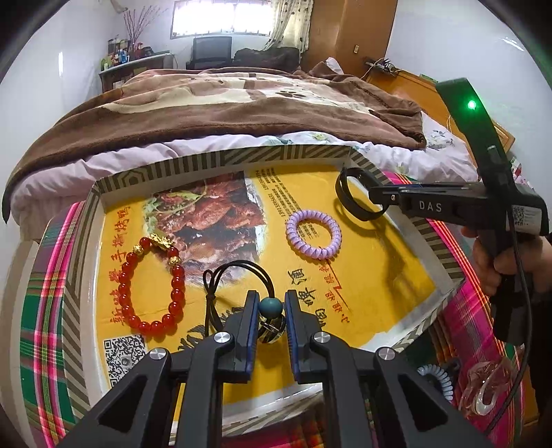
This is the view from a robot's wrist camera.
Kindly provide the distance between the tray at (221, 159) and the teal bead at (271, 306). (in millimeters) Answer: 172 mm
Depth ordering question: the spot at (250, 315) in front of the tray at (221, 159) relative to the camera? Answer: yep
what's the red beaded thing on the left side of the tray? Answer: It's a red beaded bracelet with gold-coloured pieces.
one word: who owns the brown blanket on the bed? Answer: unknown
Which one is deeper in the image, the teal bead at (271, 306) or the spot at (393, 209)? Answer: the spot at (393, 209)
whats closer to the camera the spot at (163, 126) or the spot at (110, 194) Answer: the spot at (110, 194)
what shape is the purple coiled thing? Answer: a ring
